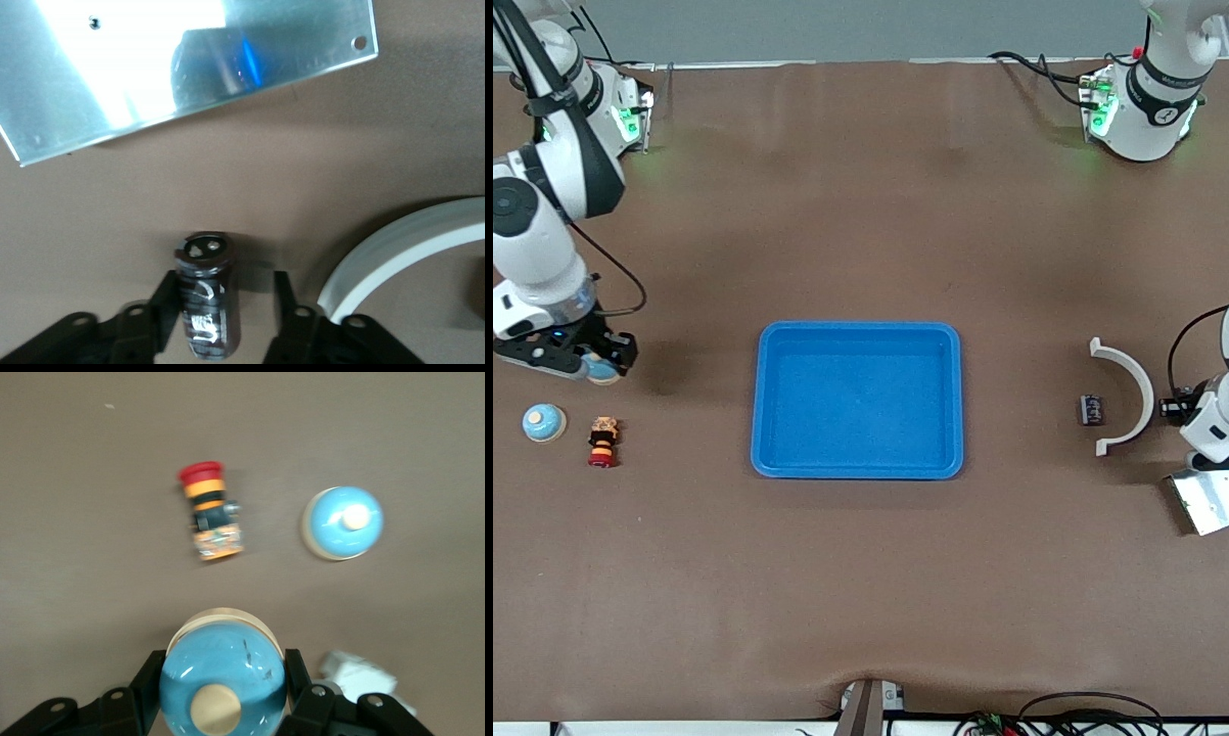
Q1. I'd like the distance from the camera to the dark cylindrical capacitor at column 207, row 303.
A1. 5.3in

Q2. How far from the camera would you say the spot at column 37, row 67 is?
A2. 3.7in

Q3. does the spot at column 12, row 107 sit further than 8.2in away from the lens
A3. nope

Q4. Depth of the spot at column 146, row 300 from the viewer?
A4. 5.0in

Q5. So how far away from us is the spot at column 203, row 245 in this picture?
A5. 5.7in

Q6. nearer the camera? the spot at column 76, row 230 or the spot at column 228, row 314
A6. the spot at column 228, row 314

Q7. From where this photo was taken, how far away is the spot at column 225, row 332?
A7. 5.6in

